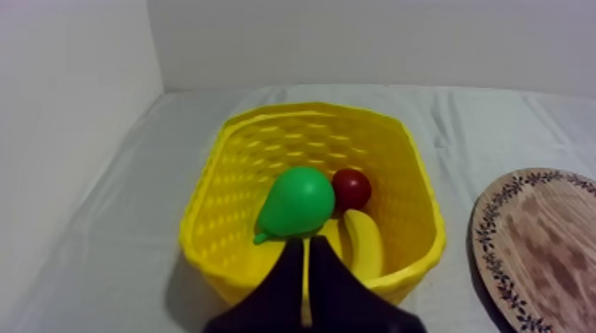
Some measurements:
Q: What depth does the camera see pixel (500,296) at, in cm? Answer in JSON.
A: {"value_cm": 26.0}
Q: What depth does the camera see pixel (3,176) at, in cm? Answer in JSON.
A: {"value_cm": 29.5}
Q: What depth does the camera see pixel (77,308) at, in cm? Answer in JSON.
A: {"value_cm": 30.0}
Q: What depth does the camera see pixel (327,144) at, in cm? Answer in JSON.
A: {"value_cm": 39.5}
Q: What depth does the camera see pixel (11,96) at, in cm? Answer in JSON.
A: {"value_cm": 30.3}
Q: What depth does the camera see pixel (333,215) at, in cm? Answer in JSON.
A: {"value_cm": 37.8}
